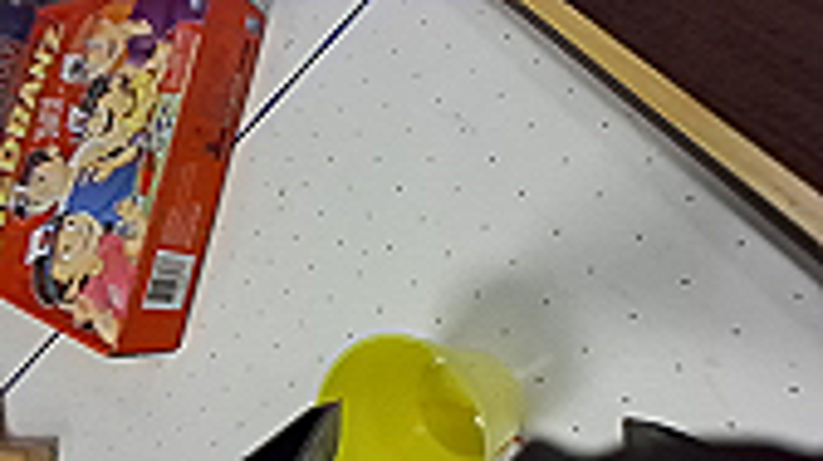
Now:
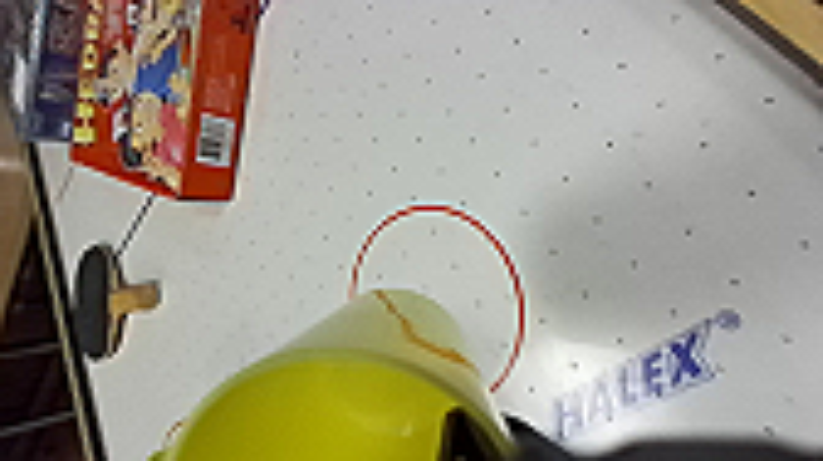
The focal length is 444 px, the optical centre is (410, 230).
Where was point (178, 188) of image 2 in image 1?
[114, 342]
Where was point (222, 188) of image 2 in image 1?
[170, 336]
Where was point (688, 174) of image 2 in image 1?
[782, 415]
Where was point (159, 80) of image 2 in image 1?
[103, 203]
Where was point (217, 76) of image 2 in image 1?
[181, 207]
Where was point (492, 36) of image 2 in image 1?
[529, 217]
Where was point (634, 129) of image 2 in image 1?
[709, 352]
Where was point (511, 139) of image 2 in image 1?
[558, 337]
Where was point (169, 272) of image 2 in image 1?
[76, 428]
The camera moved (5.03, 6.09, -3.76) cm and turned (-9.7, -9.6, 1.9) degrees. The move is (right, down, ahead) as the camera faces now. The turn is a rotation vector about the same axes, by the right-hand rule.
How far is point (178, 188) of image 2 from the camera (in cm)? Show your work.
Same point in image 1: (114, 342)
Lens distortion: small
With the camera's turn undone = (114, 342) rotated by (9.7, 9.6, -1.9) degrees = (220, 266)
Shift in y = 266 - 188 = 78 px
Pixels from centre = 266 - 230 = 36 px
Depth = (focal length * move down - pixels from centre * move ahead) / shift = (444 * 6.09 - 36 * (-3.76)) / 78 = (2703.96 - (-135.36)) / 78 = 2839.32 / 78 = 36.4 cm
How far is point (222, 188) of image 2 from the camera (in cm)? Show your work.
Same point in image 1: (170, 336)
Lens distortion: small
With the camera's turn undone = (170, 336) rotated by (9.7, 9.6, -1.9) degrees = (266, 260)
Shift in y = 260 - 188 = 72 px
Pixels from centre = 260 - 230 = 30 px
Depth = (focal length * move down - pixels from centre * move ahead) / shift = (444 * 6.09 - 30 * (-3.76)) / 72 = (2703.96 - (-112.8)) / 72 = 2816.76 / 72 = 39.1 cm
